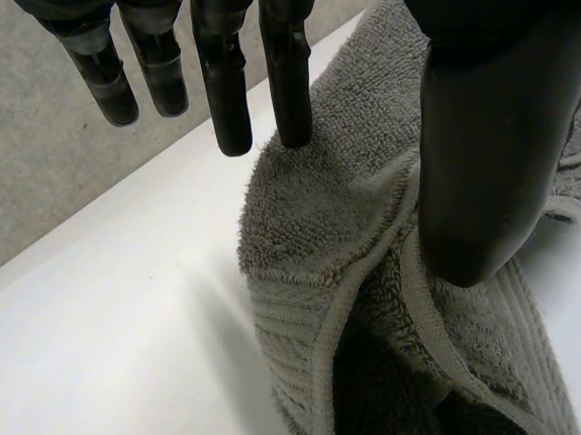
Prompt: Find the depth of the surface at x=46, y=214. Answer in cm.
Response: The depth of the surface at x=46, y=214 is 62.2 centimetres.

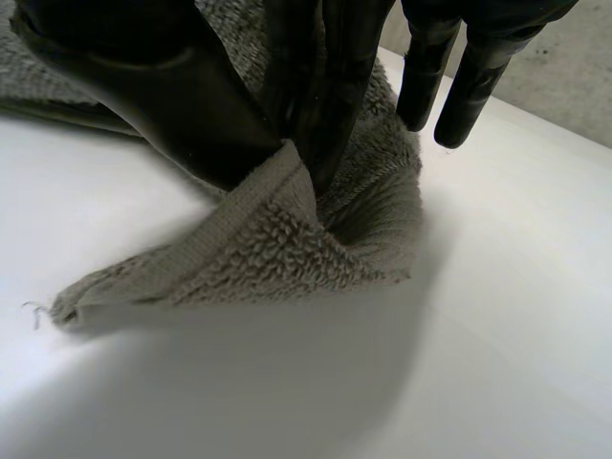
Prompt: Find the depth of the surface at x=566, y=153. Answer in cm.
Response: The depth of the surface at x=566, y=153 is 45.8 centimetres.

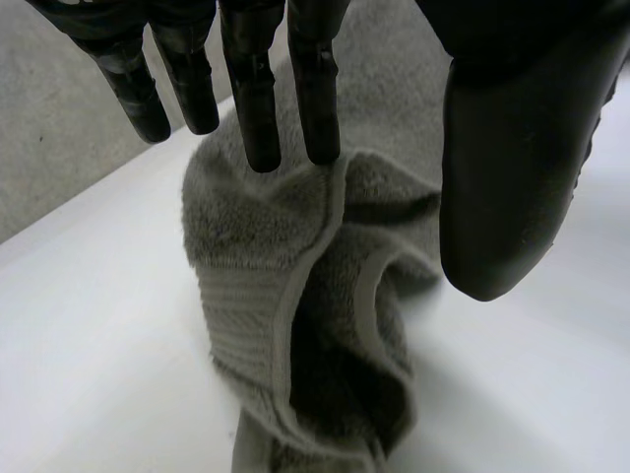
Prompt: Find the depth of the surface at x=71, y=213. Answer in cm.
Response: The depth of the surface at x=71, y=213 is 58.9 centimetres.

